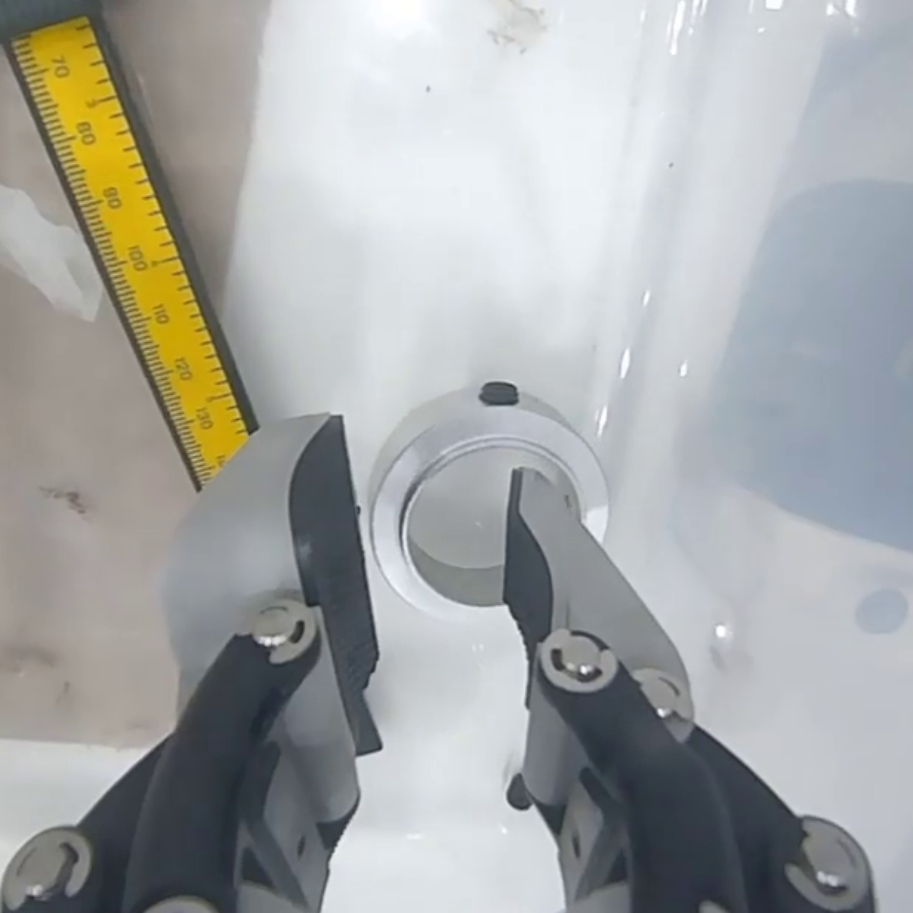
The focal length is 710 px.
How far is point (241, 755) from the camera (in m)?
0.080
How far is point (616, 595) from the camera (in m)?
0.107
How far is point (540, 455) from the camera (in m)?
0.143
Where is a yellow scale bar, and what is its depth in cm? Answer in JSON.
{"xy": [64, 71], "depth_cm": 10.5}
